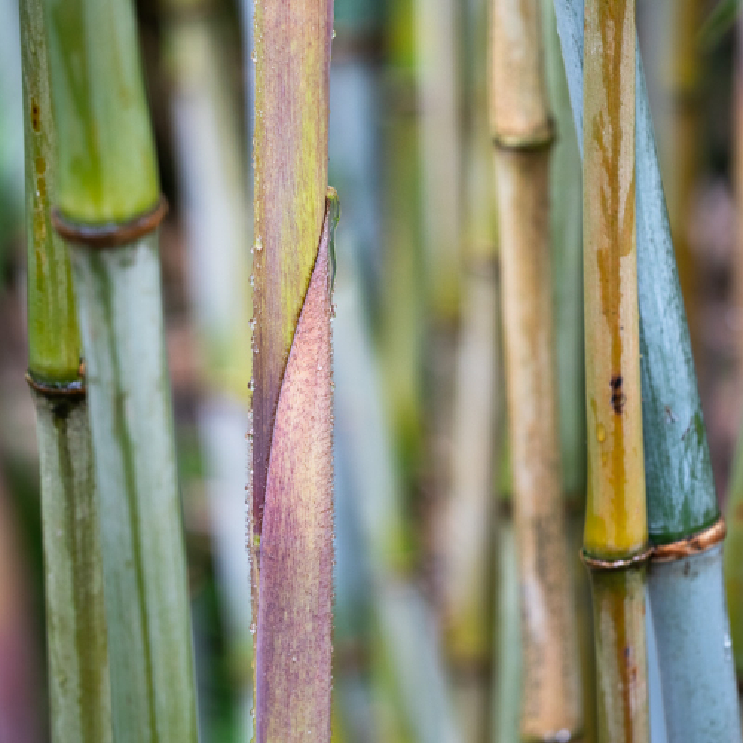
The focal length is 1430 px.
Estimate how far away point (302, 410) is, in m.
0.236
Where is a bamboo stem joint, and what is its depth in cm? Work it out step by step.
Location: (110, 229)
Edge pixels: (60, 234), (164, 217)
Size in pixels = √((164 − 60)² + (234 − 217)²) = 105 px
Real size ≈ 1.8 cm
Depth = focal length × real size / size in pixels = 1430 × 1.8 / 105 = 24.5 cm
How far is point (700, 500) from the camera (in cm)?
28.2
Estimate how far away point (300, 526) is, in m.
0.240
